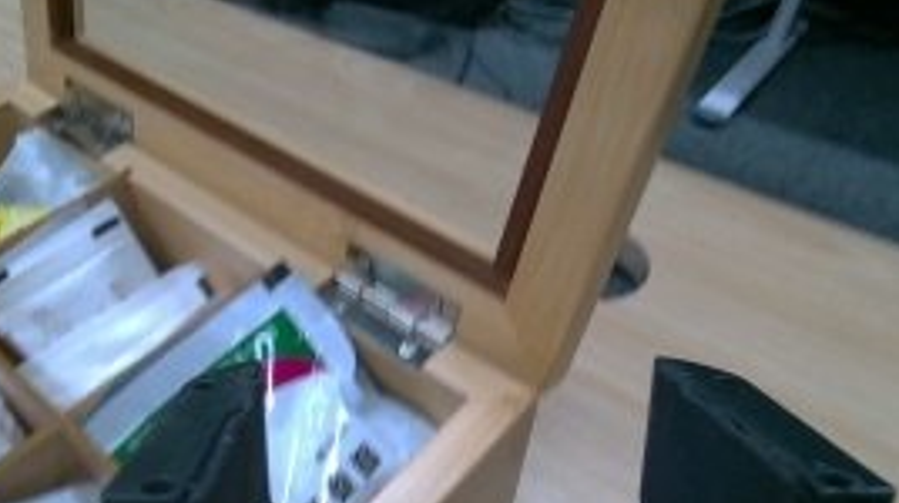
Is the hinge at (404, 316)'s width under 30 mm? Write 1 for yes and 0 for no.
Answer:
1
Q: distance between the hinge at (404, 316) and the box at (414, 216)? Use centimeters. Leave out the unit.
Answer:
2.7
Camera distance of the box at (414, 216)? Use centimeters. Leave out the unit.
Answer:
19.4
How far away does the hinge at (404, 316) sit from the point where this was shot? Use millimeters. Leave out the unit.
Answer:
192
